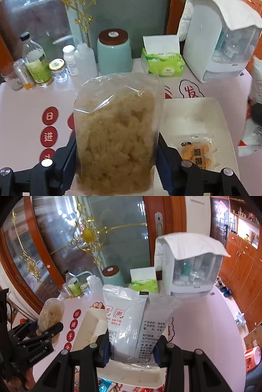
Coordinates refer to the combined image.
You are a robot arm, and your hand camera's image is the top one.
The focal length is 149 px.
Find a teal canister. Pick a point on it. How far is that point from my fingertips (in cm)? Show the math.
Where the fingertips would meet: at (114, 136), depth: about 13.1 cm
Teal canister: at (114, 52), depth: about 40.4 cm
Ahead = object depth - fingertip depth = 40.4 - 13.1 = 27.3 cm
Right of the fingertips: about -0.1 cm
Down from the fingertips: about -16.1 cm
Total distance = sqrt(ahead^2 + right^2 + down^2) = sqrt(27.3^2 + (-0.1)^2 + (-16.1)^2) = 31.7 cm
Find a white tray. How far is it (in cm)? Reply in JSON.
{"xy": [192, 109], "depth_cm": 34.1}
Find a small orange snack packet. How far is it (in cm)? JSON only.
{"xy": [196, 149], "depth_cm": 27.9}
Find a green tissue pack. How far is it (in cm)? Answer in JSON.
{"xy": [164, 61], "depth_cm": 43.2}
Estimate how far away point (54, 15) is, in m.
0.387
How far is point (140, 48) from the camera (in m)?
0.551
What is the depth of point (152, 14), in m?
0.448
